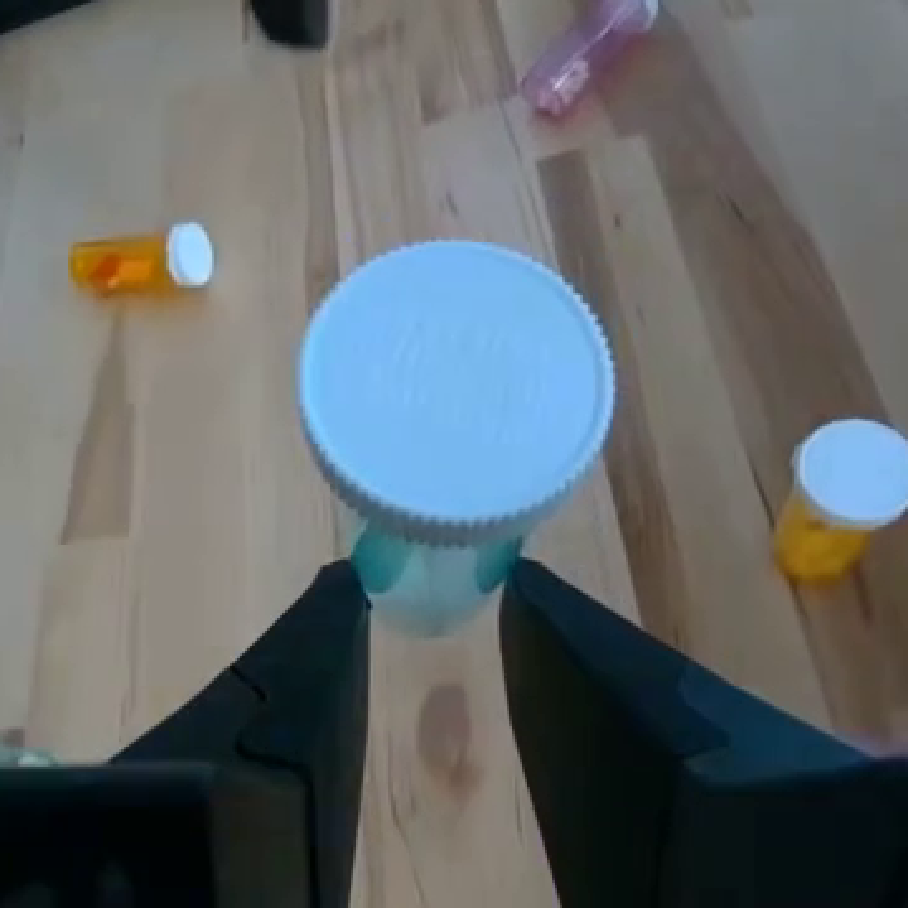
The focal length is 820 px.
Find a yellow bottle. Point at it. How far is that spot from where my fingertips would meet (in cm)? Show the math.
Where the fingertips would meet: at (446, 594), depth ≈ 10.9 cm
Yellow bottle: at (858, 465), depth ≈ 19.2 cm
Ahead = object depth - fingertip depth = 19.2 - 10.9 = 8.3 cm
Right of the fingertips ≈ 10.6 cm
Down from the fingertips ≈ -1.6 cm
Straight-line distance = √(ahead² + right² + down²) = √(8.3² + 10.6² + (-1.6)²) = 13.6 cm
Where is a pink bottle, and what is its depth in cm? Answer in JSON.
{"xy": [583, 54], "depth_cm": 34.1}
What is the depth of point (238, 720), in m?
0.064
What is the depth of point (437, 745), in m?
0.252
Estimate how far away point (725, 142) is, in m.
0.313
